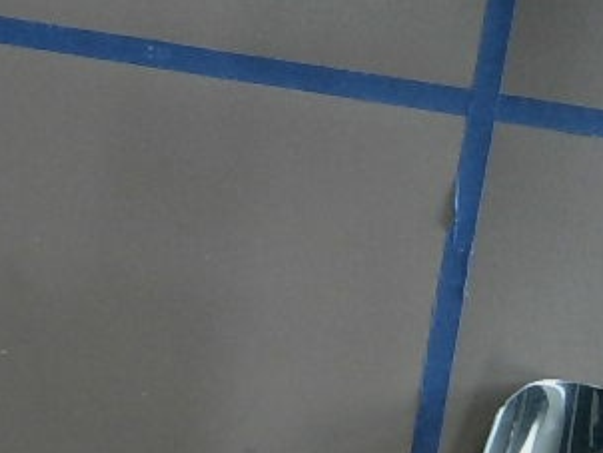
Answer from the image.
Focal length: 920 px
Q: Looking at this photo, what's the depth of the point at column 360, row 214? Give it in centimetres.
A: 33.6 cm
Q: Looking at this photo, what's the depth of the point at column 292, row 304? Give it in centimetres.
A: 33.3 cm
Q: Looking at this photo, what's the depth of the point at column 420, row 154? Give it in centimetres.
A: 33.8 cm
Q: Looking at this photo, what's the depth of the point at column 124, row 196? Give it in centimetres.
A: 33.5 cm
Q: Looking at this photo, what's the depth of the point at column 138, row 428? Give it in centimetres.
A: 32.9 cm
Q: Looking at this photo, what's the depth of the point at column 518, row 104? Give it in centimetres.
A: 34.1 cm
